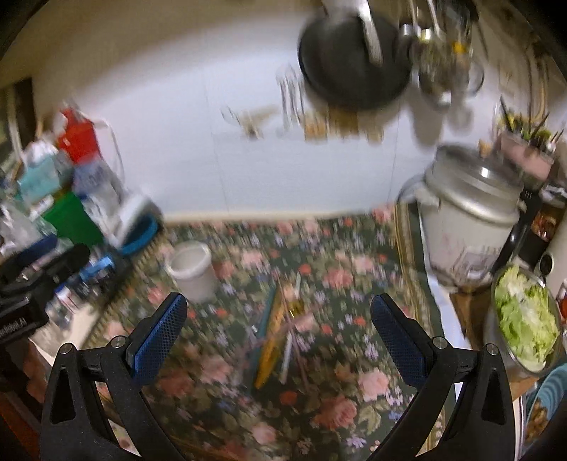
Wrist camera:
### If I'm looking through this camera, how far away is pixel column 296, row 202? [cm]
approx. 57.0 cm

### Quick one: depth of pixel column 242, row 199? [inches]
approx. 22.9 in

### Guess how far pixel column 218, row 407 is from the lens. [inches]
approx. 9.9 in

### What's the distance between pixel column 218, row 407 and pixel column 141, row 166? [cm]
approx. 63.3 cm

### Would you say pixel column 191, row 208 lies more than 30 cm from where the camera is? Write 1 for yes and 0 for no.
1

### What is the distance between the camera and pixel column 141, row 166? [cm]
approx. 53.8 cm

